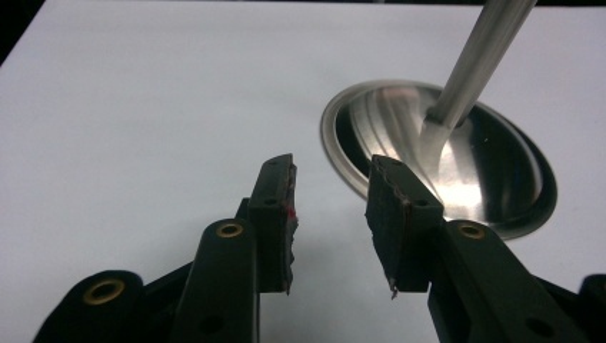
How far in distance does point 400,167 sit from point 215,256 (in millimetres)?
63

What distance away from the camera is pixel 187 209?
0.148 meters

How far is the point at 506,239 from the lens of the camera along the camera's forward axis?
0.508 ft

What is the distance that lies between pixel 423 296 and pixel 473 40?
0.122 metres

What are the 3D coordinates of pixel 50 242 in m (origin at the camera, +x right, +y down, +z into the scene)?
(-0.106, 0.030, 0.130)

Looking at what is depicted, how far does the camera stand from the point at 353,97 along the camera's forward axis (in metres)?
0.221

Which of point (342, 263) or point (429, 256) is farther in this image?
point (342, 263)

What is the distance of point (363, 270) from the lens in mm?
136

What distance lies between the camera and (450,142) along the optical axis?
7.67 inches

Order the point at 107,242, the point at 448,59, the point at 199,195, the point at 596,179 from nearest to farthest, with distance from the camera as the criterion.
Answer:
the point at 107,242 < the point at 199,195 < the point at 596,179 < the point at 448,59

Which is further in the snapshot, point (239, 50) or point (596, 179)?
point (239, 50)

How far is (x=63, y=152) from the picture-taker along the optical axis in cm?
16.4

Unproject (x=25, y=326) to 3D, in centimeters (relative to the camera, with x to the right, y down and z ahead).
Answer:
(-9.7, 5.4, 10.8)

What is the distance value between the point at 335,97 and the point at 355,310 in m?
0.146

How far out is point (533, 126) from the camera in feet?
0.760

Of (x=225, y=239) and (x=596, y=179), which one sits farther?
(x=596, y=179)

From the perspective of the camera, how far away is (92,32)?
256mm

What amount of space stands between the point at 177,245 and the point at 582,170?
24.9 cm

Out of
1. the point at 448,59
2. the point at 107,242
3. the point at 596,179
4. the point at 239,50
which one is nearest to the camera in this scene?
the point at 107,242

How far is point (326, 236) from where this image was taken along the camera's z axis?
146 mm

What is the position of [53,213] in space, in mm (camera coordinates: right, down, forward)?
(-113, 19, 139)

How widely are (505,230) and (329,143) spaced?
104mm
